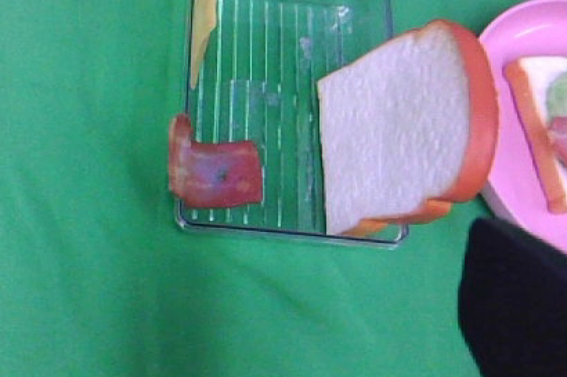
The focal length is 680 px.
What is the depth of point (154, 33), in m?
0.464
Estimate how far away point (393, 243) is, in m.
0.390
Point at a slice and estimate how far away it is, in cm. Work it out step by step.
Location: (411, 111)
Edges: (403, 33), (415, 222)
Size in pixels = √((415 - 403)² + (222 - 33)²) = 189 px
Real size ≈ 10.4 cm
Distance = focal length · real size / size in pixels = 680 · 10.4 / 189 = 37.4 cm
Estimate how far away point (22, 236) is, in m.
0.402
